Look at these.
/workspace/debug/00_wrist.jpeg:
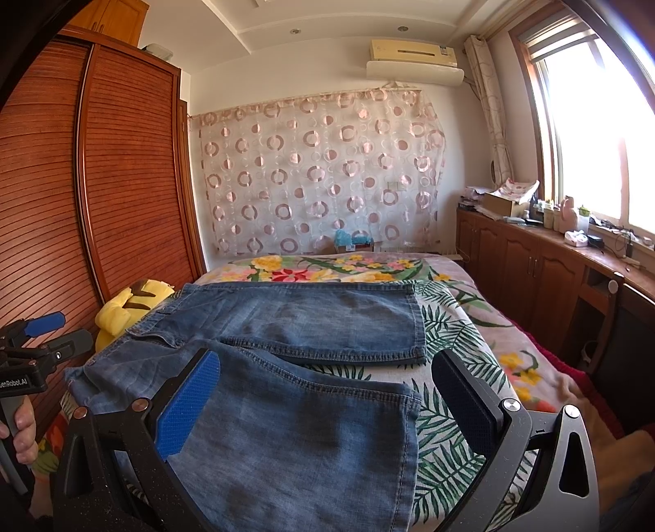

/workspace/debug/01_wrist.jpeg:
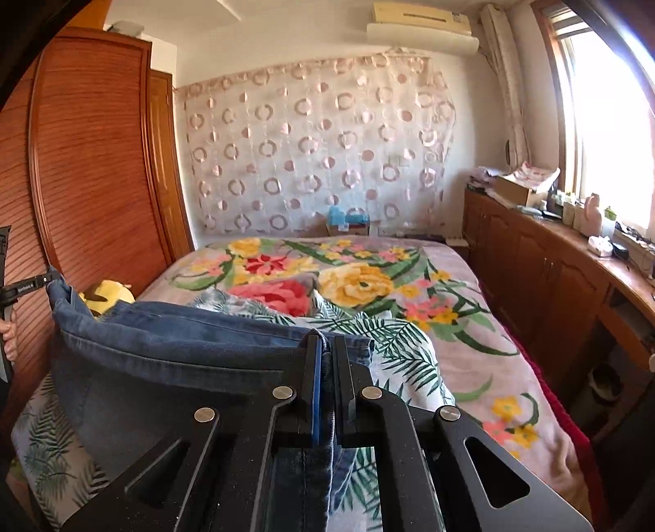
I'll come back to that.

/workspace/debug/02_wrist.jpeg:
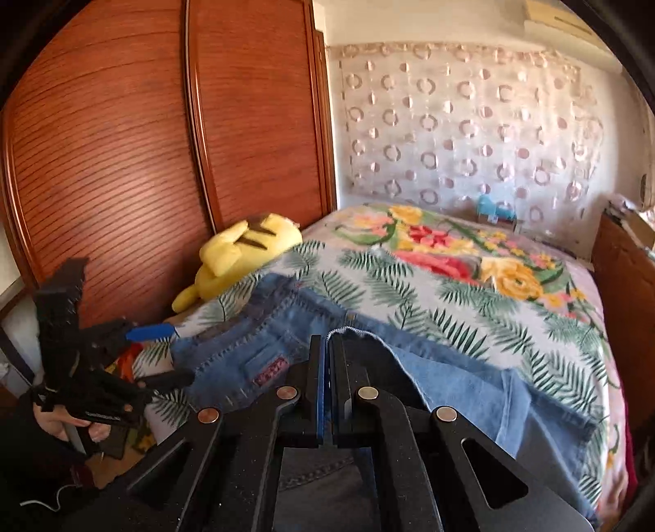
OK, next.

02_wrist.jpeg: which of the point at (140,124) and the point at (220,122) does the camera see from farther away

The point at (220,122).

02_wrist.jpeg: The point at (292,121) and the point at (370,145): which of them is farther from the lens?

The point at (370,145).

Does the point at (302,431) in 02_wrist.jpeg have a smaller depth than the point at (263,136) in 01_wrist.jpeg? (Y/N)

Y.

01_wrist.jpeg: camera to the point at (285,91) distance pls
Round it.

Approximately 1.6 m.

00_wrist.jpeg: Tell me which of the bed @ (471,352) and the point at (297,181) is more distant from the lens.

The point at (297,181).

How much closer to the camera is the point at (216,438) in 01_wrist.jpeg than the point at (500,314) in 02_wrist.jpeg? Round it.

0.2 m.

